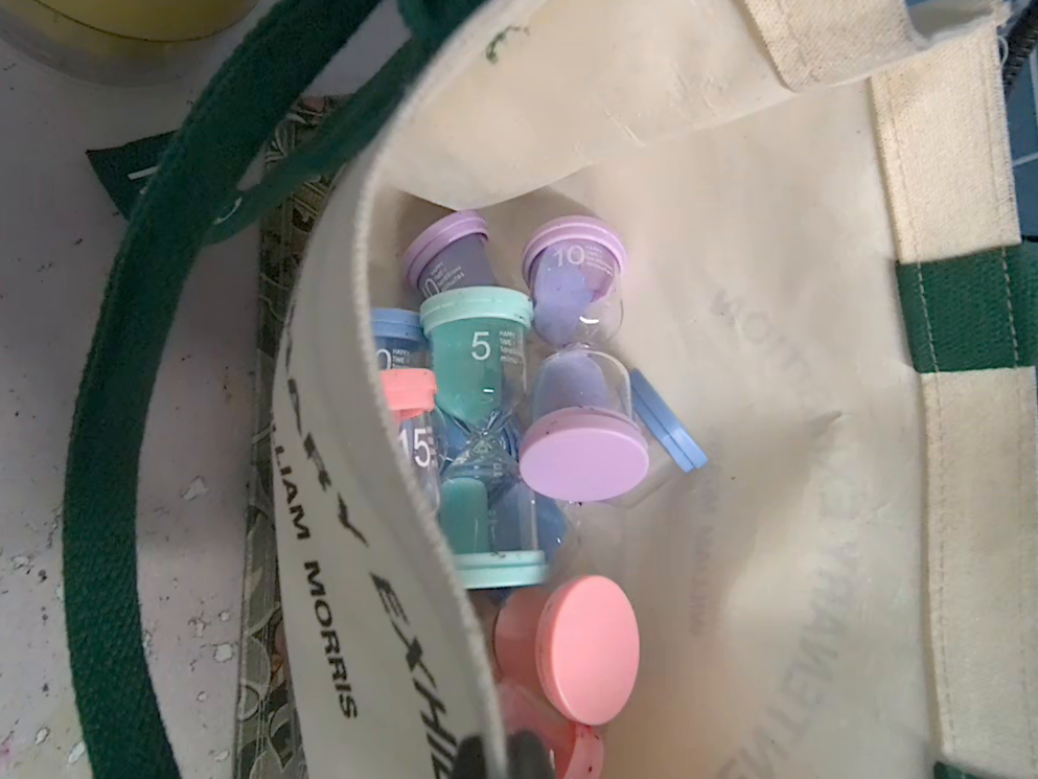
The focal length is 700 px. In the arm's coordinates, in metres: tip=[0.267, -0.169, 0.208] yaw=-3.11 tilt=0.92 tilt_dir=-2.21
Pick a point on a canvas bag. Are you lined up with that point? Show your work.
Canvas bag: pixel (770, 433)
Spot straight below the gripper: (152, 571)
Offset right in the image ≈ 0.178 m
Offset up in the image ≈ 0.044 m
Image right, in the arm's axes = (cos(yaw), sin(yaw)) = (cos(-3.11), sin(-3.11)) = (-1.000, -0.032)
Image up, in the arm's axes = (-sin(yaw), cos(yaw)) = (0.032, -1.000)
Move = offset right · image right + offset up · image up = 0.178 · (-1.000, -0.032) + 0.044 · (0.032, -1.000) = (-0.177, -0.050) m
Target = tip + move = (0.267, -0.169) + (-0.177, -0.050) = (0.090, -0.219) m
Length of the move = √((-0.177)² + (-0.050)²) = 0.184 m
Lined up (within 0.02 m)? 0.184 ≥ 0.02, so no
